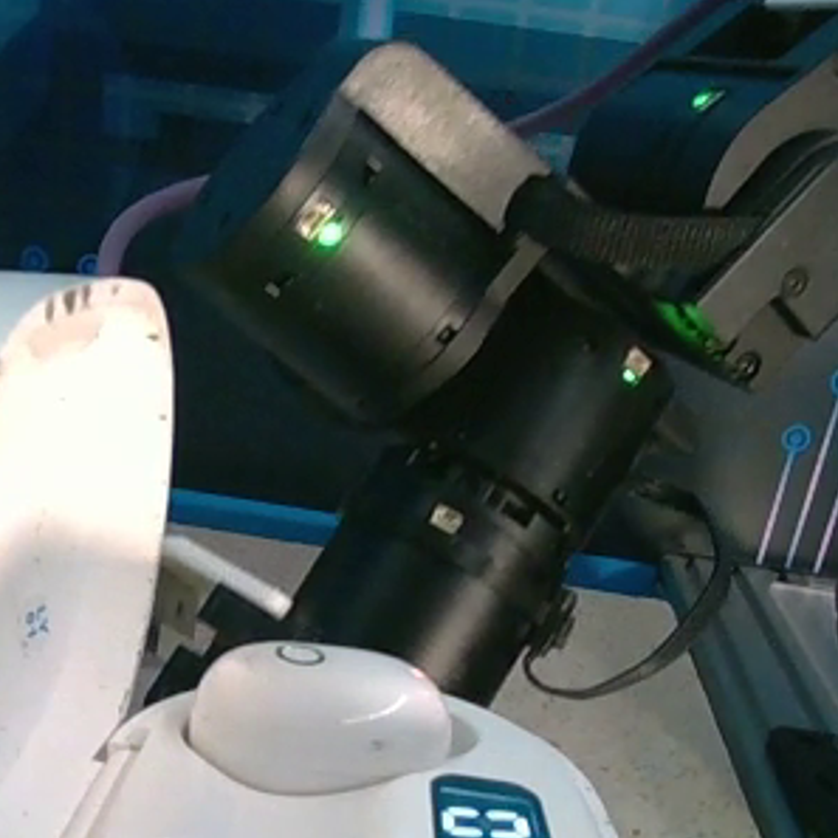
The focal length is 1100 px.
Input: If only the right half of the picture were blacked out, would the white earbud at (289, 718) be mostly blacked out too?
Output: No.
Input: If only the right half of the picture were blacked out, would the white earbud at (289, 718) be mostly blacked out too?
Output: No.
